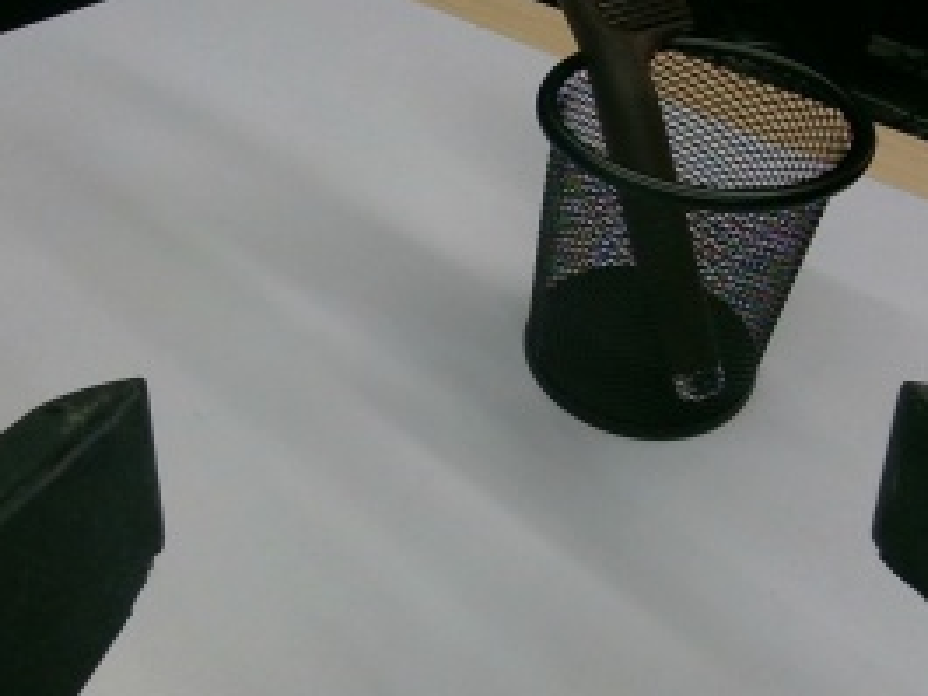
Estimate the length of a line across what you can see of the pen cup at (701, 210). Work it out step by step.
Physical span ≈ 12.3 cm
Endpoints: (691, 434), (709, 43)
Span in the image = sqrt((709 - 691)^2 + (434 - 43)^2) = 391 px
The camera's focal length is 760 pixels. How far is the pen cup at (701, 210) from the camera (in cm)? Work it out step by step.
Distance = focal length * physical span / span in the image = 760 * 12.3 / 391 = 23.9 cm
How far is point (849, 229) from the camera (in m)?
0.330
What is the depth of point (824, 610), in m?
0.211
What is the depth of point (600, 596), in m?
0.214
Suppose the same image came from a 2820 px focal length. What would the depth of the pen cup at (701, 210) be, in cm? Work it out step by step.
Distance = focal length * physical span / span in the image = 2820 * 12.3 / 391 = 88.7 cm
